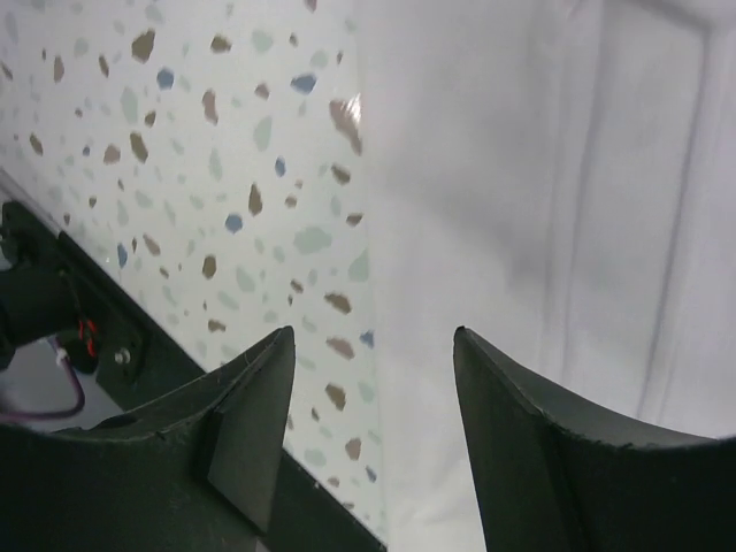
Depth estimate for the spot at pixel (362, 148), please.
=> 0.234 metres
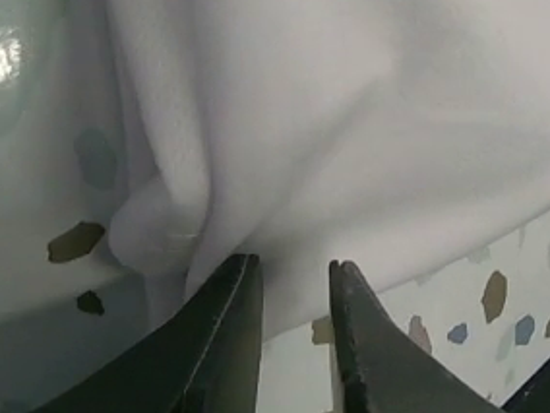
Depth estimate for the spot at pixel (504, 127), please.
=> 0.156 metres
